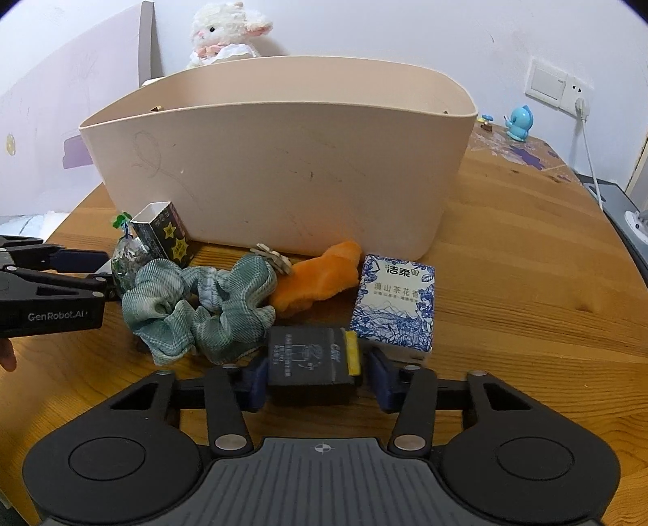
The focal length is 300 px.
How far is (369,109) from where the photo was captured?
0.12m

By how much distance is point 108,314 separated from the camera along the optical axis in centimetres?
18.0

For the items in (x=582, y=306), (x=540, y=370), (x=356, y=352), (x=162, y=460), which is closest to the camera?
(x=162, y=460)

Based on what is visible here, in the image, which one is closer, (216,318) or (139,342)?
(216,318)

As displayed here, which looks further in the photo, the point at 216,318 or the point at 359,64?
the point at 359,64

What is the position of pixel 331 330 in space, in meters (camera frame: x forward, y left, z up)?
(0.132, -0.003, -0.030)

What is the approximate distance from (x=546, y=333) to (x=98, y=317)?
28.7 centimetres

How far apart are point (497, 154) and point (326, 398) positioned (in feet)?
1.38

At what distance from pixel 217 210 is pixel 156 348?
3.79 inches

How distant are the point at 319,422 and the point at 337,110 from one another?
0.15m

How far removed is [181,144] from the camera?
0.484 feet

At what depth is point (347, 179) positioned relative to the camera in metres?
0.15

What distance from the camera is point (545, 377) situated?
5.73 inches

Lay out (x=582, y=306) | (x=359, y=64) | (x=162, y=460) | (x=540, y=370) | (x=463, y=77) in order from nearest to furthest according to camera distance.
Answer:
(x=162, y=460)
(x=540, y=370)
(x=582, y=306)
(x=359, y=64)
(x=463, y=77)

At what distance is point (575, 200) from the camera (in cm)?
30.7

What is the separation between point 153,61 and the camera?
1.637 feet

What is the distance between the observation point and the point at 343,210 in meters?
0.17

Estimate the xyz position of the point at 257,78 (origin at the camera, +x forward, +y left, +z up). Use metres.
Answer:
(0.285, 0.072, 0.206)

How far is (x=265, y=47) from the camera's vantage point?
479 millimetres

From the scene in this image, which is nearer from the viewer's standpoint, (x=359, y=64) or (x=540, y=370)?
(x=540, y=370)

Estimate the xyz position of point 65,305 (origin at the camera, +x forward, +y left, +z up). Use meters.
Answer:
(0.111, 0.132, -0.019)

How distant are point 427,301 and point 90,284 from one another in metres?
0.20

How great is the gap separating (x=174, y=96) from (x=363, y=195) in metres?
0.27
